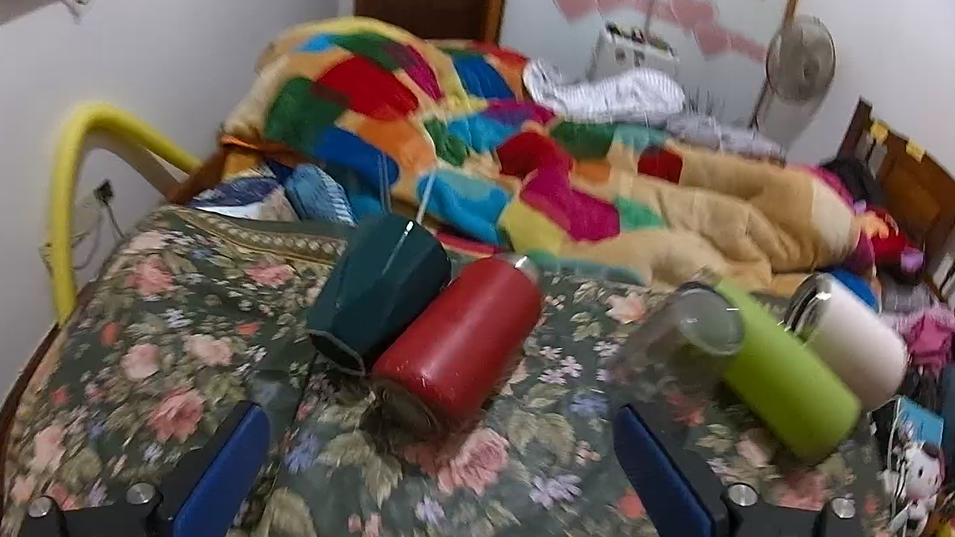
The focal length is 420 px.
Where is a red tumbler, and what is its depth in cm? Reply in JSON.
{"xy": [433, 378], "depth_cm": 20.3}
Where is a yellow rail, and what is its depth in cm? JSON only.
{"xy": [109, 117], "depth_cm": 80.7}
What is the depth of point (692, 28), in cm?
150.6
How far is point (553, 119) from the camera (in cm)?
76.3
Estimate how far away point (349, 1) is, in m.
2.250
